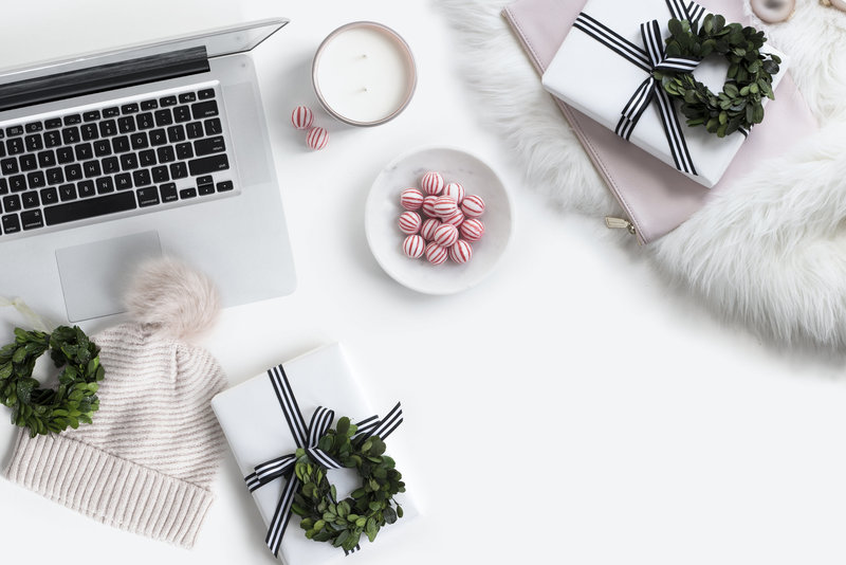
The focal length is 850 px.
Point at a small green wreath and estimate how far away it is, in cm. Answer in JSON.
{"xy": [361, 499], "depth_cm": 82.0}
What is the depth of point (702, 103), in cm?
80.2
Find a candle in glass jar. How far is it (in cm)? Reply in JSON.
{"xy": [364, 73], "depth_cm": 84.2}
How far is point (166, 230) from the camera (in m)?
0.852
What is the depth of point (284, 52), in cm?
86.5
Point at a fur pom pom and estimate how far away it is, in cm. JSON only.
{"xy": [172, 298], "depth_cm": 82.6}
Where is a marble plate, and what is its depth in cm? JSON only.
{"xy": [392, 210], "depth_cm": 85.9}
